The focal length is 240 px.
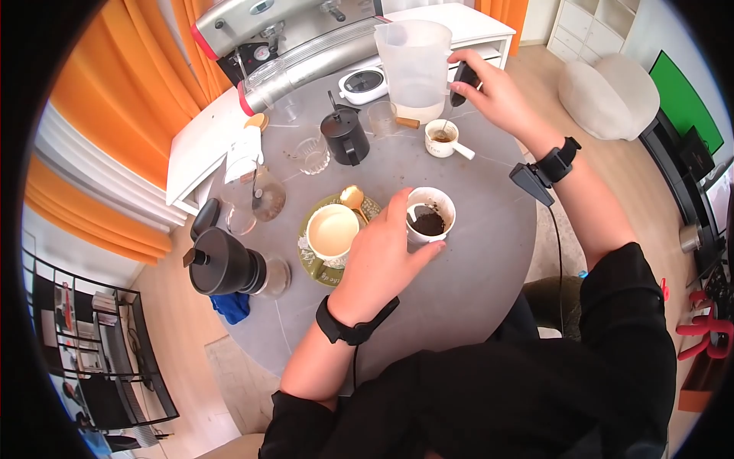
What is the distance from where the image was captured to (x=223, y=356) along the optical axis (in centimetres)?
100.7

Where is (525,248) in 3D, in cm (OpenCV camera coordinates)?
(24.8, 2.3, 36.9)

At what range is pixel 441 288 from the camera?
0.373 m

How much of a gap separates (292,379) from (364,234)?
0.222 metres

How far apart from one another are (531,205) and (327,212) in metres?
0.371

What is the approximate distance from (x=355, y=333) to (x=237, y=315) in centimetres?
29.6

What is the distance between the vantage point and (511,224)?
38.6cm

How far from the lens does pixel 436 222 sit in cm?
33.0

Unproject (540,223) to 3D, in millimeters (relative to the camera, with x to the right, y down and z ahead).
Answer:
(777, -61, 1001)

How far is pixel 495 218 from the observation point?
0.394 meters

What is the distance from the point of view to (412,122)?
421mm

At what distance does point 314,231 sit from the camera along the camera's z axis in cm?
37.2

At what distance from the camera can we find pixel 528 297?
1.797 feet

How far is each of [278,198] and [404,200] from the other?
0.989ft

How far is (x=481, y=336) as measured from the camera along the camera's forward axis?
34.5 centimetres

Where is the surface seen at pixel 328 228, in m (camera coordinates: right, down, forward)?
(-0.101, -0.012, 0.409)

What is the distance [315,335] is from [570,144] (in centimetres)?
39.4
